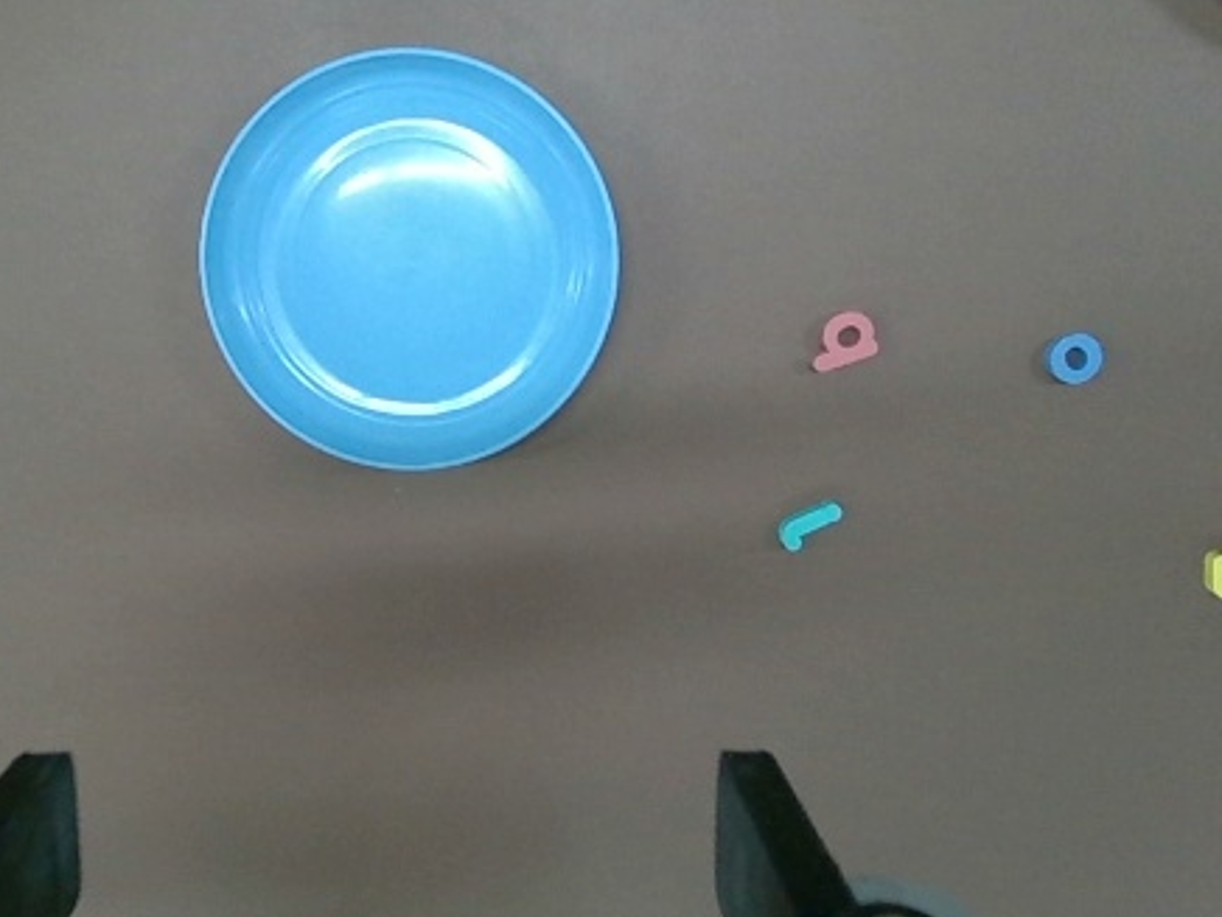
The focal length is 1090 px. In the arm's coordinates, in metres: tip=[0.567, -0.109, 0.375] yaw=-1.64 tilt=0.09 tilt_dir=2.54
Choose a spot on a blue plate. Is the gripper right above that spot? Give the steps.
Blue plate: pixel (407, 253)
Spot straight below the gripper: (484, 362)
Offset right in the image ≈ -0.037 m
Offset up in the image ≈ 0.054 m
Image right, in the arm's axes = (cos(yaw), sin(yaw)) = (cos(-1.64), sin(-1.64)) = (-0.069, -0.998)
Image up, in the arm's axes = (-sin(yaw), cos(yaw)) = (0.998, -0.069)
Move = offset right × image right + offset up × image up = -0.037 × (-0.069, -0.998) + 0.054 × (0.998, -0.069) = (0.056, 0.033) m
Goal = tip + move = (0.567, -0.109) + (0.056, 0.033) = (0.623, -0.076) m
Length of the move = √(0.056² + 0.033²) = 0.065 m
Lined up (within 0.02 m)? 0.065 ≥ 0.02, so no
